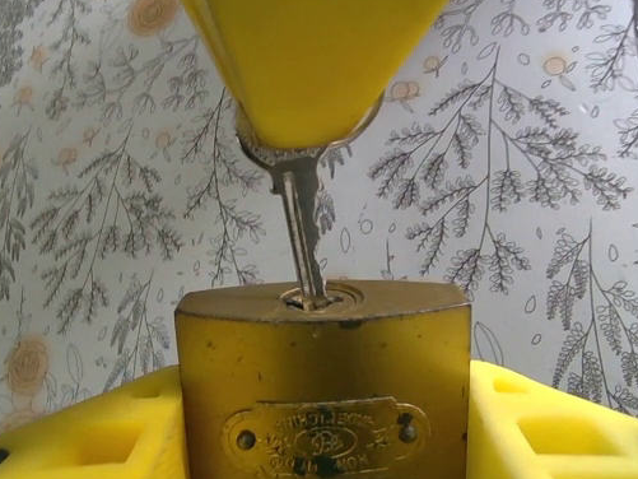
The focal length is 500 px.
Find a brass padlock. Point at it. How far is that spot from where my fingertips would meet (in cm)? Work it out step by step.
Where the fingertips would meet: pixel (330, 391), depth ≈ 9.4 cm
Brass padlock: pixel (324, 412), depth ≈ 7.5 cm
Forward = object depth − fingertip depth = 7.5 − 9.4 = -1.9 cm
Right of the fingertips ≈ -0.1 cm
Down from the fingertips ≈ -0.4 cm
Distance = √(forward² + right² + down²) = √((-1.9)² + (-0.1)² + (-0.4)²) = 1.9 cm
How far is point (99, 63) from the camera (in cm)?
31.3
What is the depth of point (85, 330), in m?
0.25
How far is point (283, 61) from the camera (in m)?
0.06
